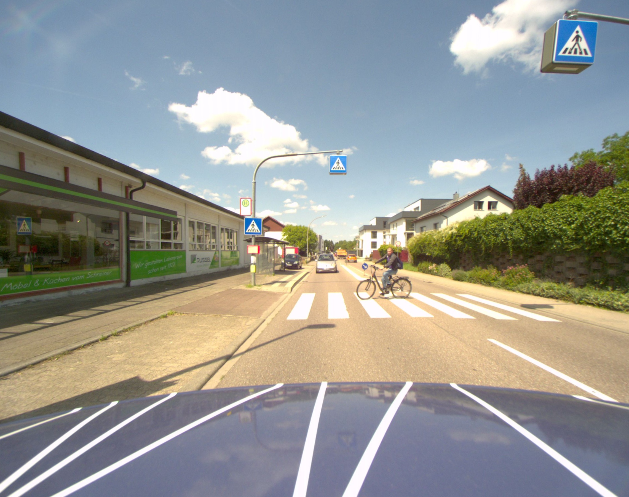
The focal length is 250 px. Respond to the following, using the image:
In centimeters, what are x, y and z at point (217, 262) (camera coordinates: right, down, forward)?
(-709, 109, 1876)

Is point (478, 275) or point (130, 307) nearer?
point (130, 307)

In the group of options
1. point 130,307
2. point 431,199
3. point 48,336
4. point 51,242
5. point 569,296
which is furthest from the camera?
point 431,199

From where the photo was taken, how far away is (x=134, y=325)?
5.42 metres

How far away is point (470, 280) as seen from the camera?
13.3 m

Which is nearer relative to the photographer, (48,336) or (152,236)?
(48,336)

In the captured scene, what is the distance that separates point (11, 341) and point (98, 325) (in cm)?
113

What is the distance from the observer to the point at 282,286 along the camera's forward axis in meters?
11.7

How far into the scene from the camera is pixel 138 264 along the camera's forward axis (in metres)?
11.1

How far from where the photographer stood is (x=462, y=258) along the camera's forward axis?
54.4 ft

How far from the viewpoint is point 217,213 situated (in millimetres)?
17459

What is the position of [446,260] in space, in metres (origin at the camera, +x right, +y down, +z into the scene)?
(9.75, 0.93, 18.07)

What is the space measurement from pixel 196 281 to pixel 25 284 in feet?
22.1

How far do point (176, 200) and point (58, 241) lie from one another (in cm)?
510

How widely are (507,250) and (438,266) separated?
20.9ft

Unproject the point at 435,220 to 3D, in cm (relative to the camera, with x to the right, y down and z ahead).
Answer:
(1767, -406, 3609)

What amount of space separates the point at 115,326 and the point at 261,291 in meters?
5.64

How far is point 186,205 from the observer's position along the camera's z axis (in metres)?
14.7

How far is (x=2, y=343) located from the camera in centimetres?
437

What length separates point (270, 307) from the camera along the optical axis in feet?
25.9

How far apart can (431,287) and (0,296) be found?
1501 cm

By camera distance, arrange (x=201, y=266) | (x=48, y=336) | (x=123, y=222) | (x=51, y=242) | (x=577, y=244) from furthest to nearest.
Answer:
(x=201, y=266) → (x=51, y=242) → (x=123, y=222) → (x=577, y=244) → (x=48, y=336)

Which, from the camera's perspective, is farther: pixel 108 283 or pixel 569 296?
pixel 108 283
